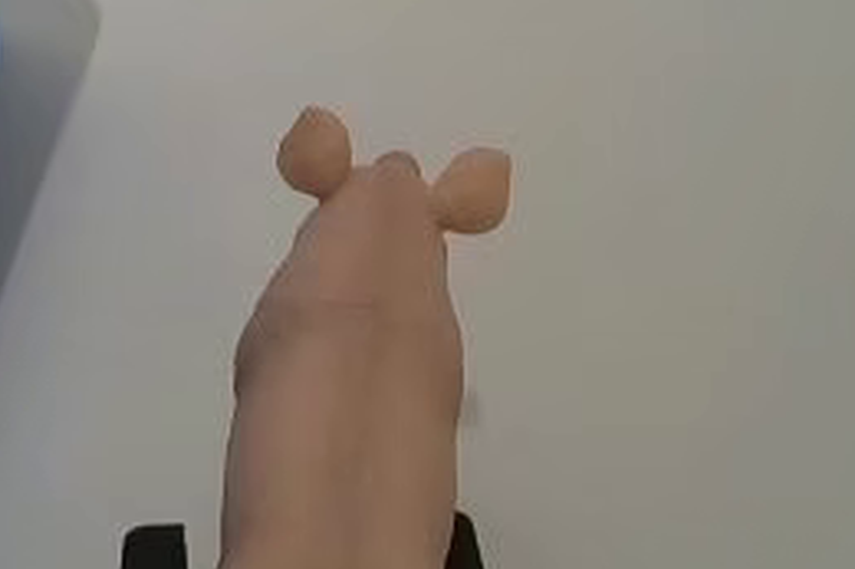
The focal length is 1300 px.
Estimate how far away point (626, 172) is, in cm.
25.8
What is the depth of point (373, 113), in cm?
25.9
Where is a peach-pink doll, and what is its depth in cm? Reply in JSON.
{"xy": [333, 465], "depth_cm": 14.9}
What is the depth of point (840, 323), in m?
0.241
